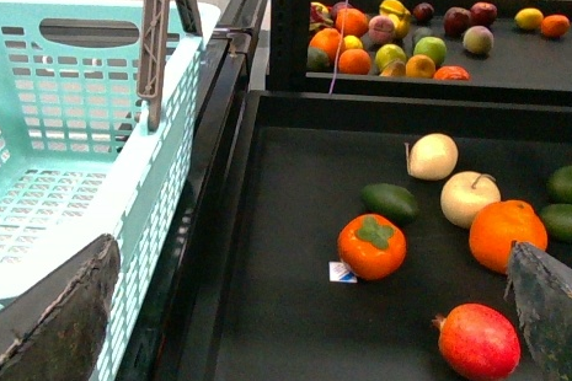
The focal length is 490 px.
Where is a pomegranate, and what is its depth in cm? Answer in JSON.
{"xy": [480, 342], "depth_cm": 49.8}
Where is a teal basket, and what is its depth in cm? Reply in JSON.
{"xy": [11, 133], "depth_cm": 55.1}
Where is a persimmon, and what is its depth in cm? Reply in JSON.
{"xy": [373, 246], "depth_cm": 62.0}
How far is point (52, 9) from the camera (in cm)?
49.9
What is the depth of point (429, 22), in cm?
162.5
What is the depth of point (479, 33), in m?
1.38
